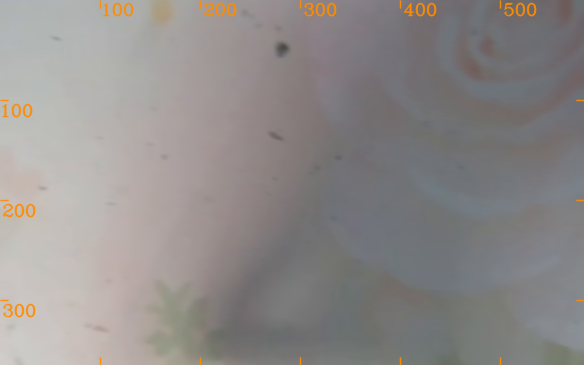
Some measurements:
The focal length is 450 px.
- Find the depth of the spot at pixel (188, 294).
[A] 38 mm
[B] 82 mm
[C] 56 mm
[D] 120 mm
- D
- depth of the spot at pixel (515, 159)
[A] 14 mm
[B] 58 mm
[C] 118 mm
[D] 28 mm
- C
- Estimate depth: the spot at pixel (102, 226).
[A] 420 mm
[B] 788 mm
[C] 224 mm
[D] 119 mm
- D
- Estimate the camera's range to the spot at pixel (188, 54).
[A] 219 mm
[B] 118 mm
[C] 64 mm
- B
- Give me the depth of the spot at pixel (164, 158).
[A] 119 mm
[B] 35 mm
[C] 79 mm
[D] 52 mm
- A
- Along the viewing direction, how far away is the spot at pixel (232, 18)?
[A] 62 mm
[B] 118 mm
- B
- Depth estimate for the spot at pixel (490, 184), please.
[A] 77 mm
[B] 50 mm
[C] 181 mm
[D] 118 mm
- D
